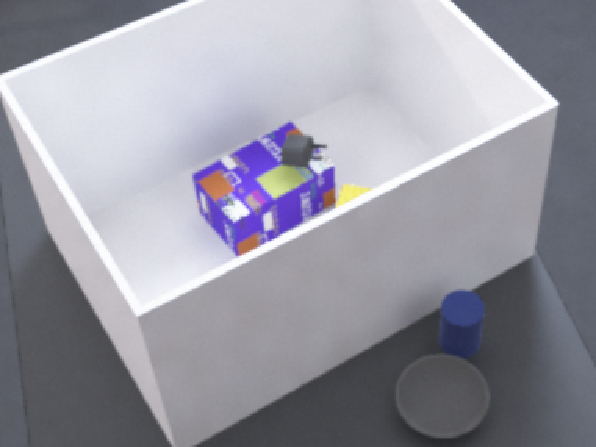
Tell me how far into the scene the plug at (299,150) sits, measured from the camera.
About 1111 mm
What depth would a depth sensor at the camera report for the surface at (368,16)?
About 1204 mm
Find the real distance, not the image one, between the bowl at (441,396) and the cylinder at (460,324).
About 70 mm
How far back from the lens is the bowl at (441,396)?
About 1032 mm
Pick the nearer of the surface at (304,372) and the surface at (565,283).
The surface at (304,372)
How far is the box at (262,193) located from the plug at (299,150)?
About 56 mm
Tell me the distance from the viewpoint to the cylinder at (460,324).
About 1017 mm
